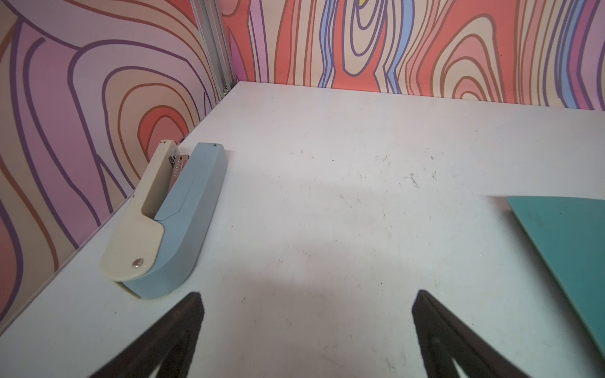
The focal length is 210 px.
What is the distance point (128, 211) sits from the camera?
0.167m

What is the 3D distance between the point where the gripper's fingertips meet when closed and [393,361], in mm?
90

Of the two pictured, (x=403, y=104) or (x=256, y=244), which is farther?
(x=403, y=104)

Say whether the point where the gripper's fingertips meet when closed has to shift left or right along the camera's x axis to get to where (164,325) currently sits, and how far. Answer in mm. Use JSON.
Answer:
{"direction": "left", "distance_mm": 47}

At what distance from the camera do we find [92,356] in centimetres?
14.1

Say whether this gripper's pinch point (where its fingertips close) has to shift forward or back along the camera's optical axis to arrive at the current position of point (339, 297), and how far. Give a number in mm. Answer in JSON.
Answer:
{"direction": "forward", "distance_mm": 67}

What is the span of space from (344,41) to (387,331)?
41.3 centimetres

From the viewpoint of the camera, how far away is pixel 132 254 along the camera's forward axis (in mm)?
145

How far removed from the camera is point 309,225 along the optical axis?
20.4 centimetres

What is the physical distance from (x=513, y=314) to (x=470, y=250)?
0.154 feet

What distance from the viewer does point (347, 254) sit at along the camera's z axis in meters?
0.184

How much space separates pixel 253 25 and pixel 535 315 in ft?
1.683

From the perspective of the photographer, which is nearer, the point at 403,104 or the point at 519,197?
the point at 519,197

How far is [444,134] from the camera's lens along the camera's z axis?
0.298 metres

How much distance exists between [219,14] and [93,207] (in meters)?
0.362

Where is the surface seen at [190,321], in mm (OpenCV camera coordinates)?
(-46, 51, 86)

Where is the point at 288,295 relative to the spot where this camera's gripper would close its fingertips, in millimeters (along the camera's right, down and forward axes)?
(-11, 29, 69)

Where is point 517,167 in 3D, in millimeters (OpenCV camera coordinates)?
(253, -20, 250)

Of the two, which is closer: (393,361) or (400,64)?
(393,361)

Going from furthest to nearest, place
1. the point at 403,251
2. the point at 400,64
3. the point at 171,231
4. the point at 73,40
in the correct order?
the point at 400,64 → the point at 73,40 → the point at 403,251 → the point at 171,231

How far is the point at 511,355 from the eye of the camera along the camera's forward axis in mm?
136

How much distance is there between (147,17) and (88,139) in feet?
0.580

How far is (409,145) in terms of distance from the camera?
28.4 cm

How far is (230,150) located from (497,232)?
0.988 feet

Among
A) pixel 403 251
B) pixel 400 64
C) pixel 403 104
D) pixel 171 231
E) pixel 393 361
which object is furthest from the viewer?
pixel 400 64

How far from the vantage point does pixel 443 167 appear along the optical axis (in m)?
0.253

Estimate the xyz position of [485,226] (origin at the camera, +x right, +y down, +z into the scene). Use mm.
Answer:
(171, 36, 199)
